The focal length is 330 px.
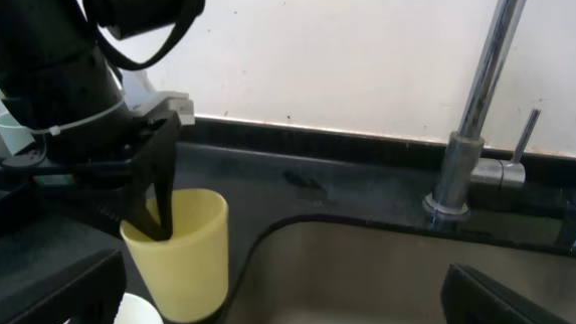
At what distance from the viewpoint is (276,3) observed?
439mm

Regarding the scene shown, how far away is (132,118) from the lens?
0.21m

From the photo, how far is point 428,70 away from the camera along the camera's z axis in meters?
0.45

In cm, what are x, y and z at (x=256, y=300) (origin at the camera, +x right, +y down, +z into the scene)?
(-3.1, 13.7, 32.7)

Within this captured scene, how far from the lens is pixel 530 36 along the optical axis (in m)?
0.41

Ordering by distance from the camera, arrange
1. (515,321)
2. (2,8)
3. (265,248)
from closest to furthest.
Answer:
(515,321) → (2,8) → (265,248)

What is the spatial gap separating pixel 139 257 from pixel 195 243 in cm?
4.1

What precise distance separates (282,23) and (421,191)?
0.29m

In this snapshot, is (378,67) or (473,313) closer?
(473,313)

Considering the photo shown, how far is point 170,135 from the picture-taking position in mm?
234

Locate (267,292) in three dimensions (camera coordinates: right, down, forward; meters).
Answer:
(-0.022, 0.139, 0.353)

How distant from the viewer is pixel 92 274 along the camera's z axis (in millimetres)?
79

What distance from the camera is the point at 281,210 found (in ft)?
1.28

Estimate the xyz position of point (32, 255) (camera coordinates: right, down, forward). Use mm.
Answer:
(-246, 90, 313)

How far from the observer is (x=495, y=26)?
326mm

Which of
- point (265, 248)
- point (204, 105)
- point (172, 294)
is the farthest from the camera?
point (204, 105)

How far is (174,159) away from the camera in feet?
0.81

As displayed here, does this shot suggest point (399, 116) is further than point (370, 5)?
Yes

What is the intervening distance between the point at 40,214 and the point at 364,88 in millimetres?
432

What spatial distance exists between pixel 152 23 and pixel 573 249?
45.6cm

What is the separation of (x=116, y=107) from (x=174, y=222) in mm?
108

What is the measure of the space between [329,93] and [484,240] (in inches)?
10.62
